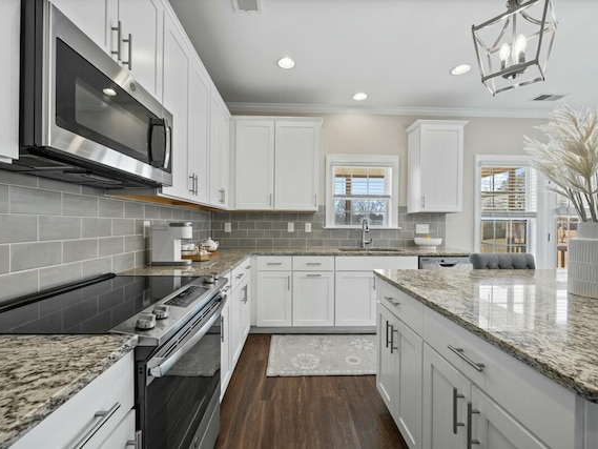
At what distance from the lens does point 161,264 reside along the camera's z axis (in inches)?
81.6

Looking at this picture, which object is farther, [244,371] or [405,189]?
[405,189]

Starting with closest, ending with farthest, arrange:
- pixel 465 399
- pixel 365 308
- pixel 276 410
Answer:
pixel 465 399, pixel 276 410, pixel 365 308

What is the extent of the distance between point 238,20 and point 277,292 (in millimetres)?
2397

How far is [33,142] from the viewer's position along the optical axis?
765 millimetres

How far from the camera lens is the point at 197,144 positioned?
7.13 feet

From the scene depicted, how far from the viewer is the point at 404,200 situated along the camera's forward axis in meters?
3.81

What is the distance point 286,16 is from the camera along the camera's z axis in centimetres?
209

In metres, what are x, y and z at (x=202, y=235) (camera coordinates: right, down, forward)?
(-1.09, 0.12, 3.36)

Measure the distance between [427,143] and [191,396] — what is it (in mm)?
3364

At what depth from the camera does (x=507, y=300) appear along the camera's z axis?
117 cm

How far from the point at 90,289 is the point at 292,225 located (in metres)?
2.53

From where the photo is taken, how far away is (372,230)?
3.77 m

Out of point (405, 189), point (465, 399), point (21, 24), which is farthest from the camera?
point (405, 189)

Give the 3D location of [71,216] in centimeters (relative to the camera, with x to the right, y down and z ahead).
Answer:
(-108, -4, 140)

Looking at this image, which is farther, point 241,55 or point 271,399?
point 241,55

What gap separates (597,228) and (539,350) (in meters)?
0.85

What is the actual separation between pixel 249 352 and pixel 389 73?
295 centimetres

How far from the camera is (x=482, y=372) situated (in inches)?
34.6

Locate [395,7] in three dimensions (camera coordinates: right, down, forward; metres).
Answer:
(0.66, -1.47, 2.02)

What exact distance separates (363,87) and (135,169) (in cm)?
272

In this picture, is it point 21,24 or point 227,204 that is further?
point 227,204

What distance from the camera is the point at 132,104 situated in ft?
3.96
